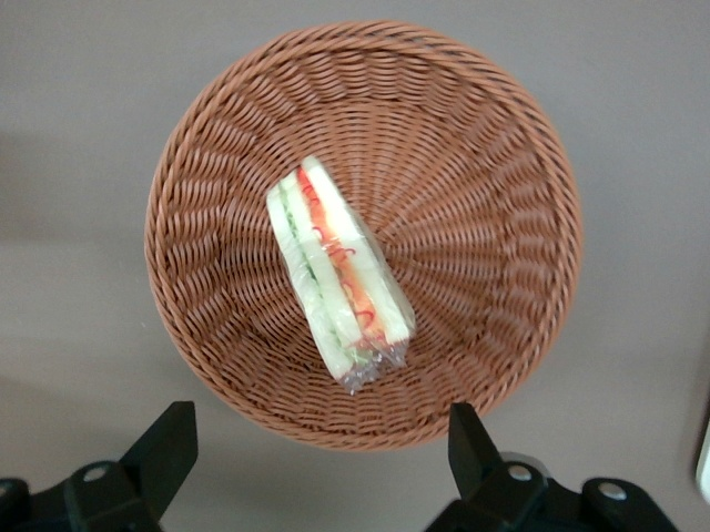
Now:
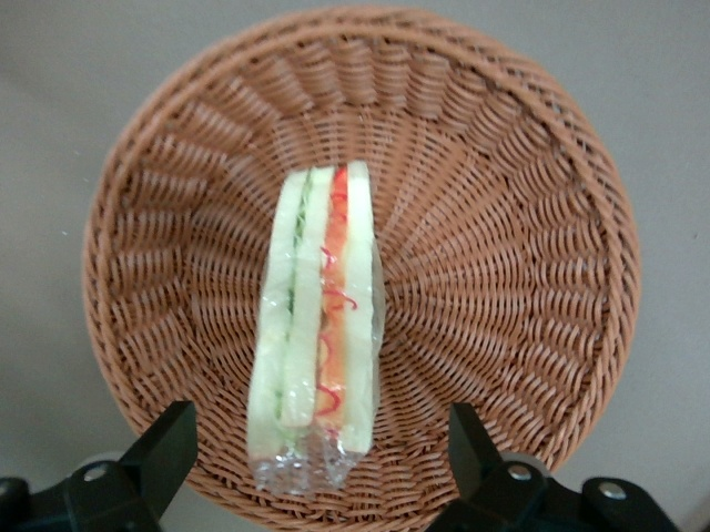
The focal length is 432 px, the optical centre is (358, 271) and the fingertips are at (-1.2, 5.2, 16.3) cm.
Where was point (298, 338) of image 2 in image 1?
[327, 290]
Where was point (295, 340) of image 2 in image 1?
[325, 292]
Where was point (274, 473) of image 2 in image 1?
[356, 380]
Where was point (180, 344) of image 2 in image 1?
[261, 355]
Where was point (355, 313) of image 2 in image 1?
[356, 255]
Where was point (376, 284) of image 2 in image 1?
[362, 230]
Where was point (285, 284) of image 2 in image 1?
[301, 263]
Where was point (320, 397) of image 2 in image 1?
[360, 318]
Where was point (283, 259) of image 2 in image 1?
[292, 250]
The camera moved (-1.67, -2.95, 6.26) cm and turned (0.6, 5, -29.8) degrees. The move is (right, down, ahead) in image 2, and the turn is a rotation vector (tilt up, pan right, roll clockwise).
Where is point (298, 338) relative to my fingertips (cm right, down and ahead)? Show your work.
Match in image 1: (327, 290)
Lens distortion: small
Corrected for the turn = (327, 290) rotated by (-0.6, -5, 29.8) degrees = (284, 267)
Shift in y = 267 − 338 = -71 px
Pixels from centre = 267 − 271 = -4 px
Depth = (focal length × move down − pixels from centre × move ahead) / shift = (432 × (-2.95) − (-4) × 6.26) / (-71) = (-1274.4 − (-25.04)) / (-71) = -1249.36 / (-71) = 17.6 cm
Right of the camera = (x − centre x) × depth / focal length = (298 − 358) × 17.6 / 432 = -2.4 cm
Down from the camera = (y − centre y) × depth / focal length = (338 − 271) × 17.6 / 432 = 2.7 cm
Offset = (right, down, depth) − fingertips = (-2.4, 2.7, 17.6) − (-1.2, 5.2, 16.3) = (-1.2, -2.5, 1.3) cm
Would closing now pinch that exact spot? no
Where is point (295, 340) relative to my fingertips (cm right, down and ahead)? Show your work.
Match in image 1: (325, 292)
Lens distortion: small
Corrected for the turn = (325, 292) rotated by (-0.6, -5, 29.8) degrees = (281, 268)
Shift in y = 268 − 340 = -72 px
Pixels from centre = 268 − 271 = -3 px
Depth = (focal length × move down − pixels from centre × move ahead) / shift = (432 × (-2.95) − (-3) × 6.26) / (-72) = (-1274.4 − (-18.78)) / (-72) = -1255.62 / (-72) = 17.4 cm
Right of the camera = (x − centre x) × depth / focal length = (295 − 358) × 17.4 / 432 = -2.5 cm
Down from the camera = (y − centre y) × depth / focal length = (340 − 271) × 17.4 / 432 = 2.8 cm
Offset = (right, down, depth) − fingertips = (-2.5, 2.8, 17.4) − (-1.2, 5.2, 16.3) = (-1.3, -2.4, 1.1) cm
Would closing now pinch that exact spot? no
